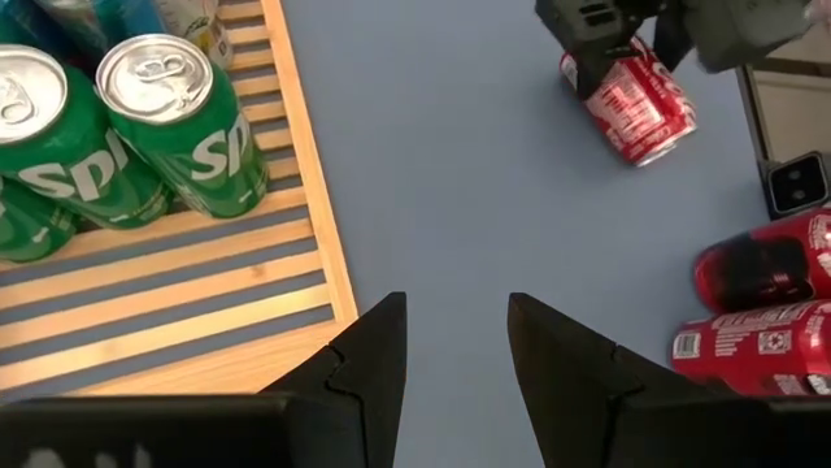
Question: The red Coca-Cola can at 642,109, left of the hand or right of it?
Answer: Right.

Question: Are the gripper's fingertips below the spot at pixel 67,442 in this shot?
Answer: No.

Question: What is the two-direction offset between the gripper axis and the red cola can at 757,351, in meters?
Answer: Right by 0.197 m and down by 0.097 m.

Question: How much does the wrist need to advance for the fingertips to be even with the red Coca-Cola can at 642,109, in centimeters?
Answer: 25.6 cm.

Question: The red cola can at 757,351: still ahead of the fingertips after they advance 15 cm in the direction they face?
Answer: No.

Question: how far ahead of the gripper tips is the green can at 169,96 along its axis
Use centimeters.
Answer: 12.4 cm.

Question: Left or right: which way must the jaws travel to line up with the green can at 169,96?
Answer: Left.

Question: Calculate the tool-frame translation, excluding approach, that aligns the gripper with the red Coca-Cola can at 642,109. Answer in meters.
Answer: Right by 0.168 m and up by 0.037 m.

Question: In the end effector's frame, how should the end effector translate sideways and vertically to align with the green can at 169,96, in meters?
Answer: Left by 0.136 m and up by 0.050 m.

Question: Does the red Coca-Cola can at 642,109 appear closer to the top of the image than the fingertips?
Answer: Yes.

